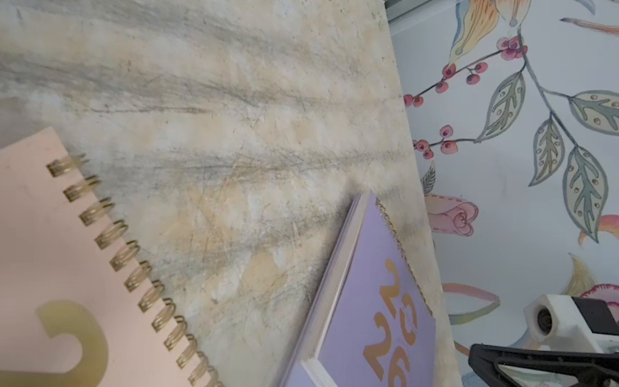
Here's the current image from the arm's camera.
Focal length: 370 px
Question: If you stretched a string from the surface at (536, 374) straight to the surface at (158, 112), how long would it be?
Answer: ~270 millimetres

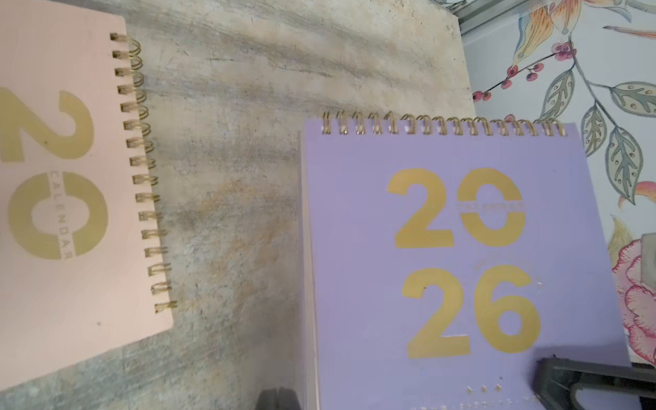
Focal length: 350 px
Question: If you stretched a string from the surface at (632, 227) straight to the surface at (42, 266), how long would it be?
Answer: ~619 millimetres

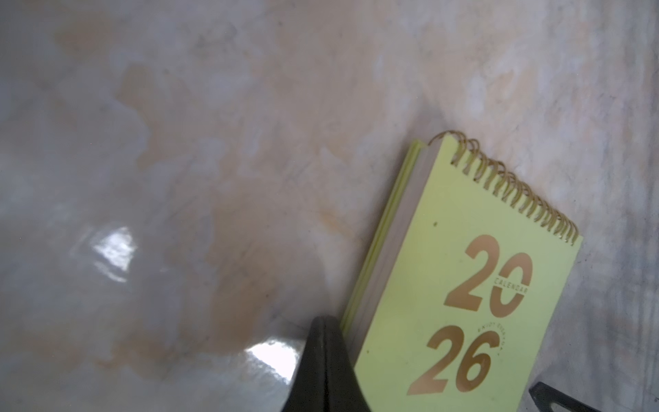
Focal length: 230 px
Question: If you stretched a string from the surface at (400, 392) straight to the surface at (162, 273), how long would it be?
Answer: ~108 millimetres

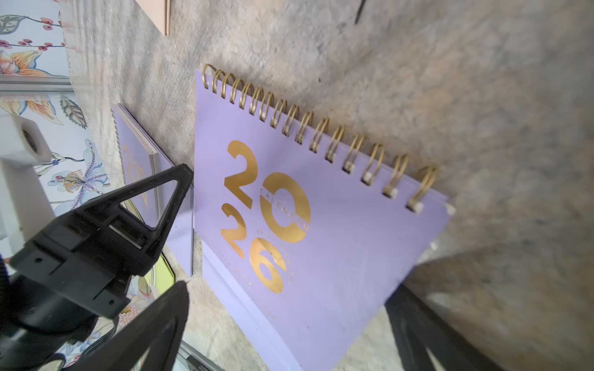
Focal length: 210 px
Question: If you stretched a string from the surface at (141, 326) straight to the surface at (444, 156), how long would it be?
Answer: ~113 millimetres

